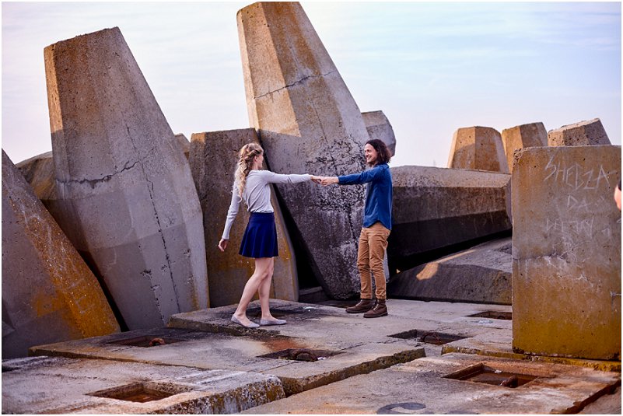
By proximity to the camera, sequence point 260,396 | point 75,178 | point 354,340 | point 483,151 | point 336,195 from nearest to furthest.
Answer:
point 260,396
point 354,340
point 75,178
point 336,195
point 483,151

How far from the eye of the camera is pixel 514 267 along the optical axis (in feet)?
16.4

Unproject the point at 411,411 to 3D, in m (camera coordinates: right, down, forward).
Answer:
(0.47, 0.96, 3.85)

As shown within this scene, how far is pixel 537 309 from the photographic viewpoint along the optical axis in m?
4.93

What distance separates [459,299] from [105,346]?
4.03 m

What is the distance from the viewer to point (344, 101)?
934 cm

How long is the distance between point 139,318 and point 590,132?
757 cm

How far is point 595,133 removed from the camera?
12.0m

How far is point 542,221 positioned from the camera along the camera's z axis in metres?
4.86

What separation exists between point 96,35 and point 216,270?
2.65 meters

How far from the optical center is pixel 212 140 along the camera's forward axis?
8.67 meters

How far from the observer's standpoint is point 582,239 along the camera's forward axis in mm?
4742

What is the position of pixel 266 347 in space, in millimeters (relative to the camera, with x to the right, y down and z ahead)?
(-321, 990, 5789)

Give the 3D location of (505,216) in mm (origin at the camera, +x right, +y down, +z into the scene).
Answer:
(2371, 105, 9969)

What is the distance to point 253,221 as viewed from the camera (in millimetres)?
6570

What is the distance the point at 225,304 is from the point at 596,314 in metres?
4.56

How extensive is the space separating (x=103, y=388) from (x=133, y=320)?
301 centimetres

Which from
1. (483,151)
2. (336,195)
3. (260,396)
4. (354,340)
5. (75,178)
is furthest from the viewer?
(483,151)

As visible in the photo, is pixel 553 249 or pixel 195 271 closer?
pixel 553 249

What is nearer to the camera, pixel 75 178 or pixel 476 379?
pixel 476 379

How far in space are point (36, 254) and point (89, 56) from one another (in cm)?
198

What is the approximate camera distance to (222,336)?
6.41 m
